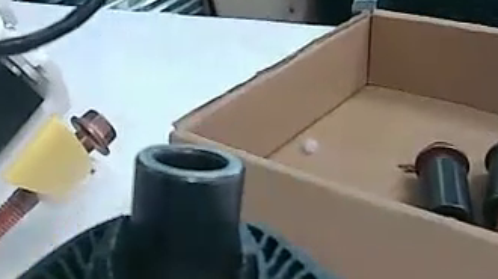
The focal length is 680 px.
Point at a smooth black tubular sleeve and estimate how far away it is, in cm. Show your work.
Pixel: (186, 198)
Edge pixels: (116, 252), (242, 266)
Span in pixels = sqrt((242 - 116)^2 + (266 - 252)^2) = 127 px
Real span ≈ 2.3 cm
Distance = focal length * real span / span in pixels = 680 * 2.3 / 127 = 12.3 cm
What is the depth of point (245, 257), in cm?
12.3
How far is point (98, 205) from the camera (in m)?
0.337
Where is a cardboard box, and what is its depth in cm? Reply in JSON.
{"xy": [424, 243], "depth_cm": 23.1}
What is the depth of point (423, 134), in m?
0.371
